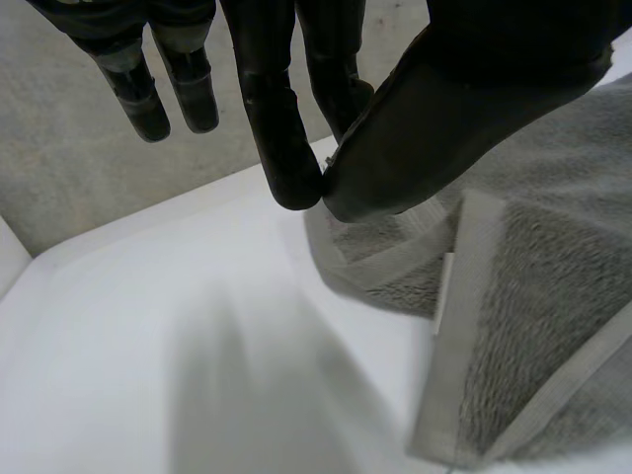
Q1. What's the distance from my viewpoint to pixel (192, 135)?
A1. 62.2 centimeters or so.

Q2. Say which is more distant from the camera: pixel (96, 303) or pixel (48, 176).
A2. I'd go with pixel (48, 176).

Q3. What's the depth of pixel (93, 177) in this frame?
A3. Somewhere near 59.3 centimeters.

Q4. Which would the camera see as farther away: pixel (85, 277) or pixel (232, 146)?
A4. Pixel (232, 146) lies farther out.

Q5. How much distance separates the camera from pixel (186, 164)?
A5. It's roughly 63.4 centimeters from the lens.

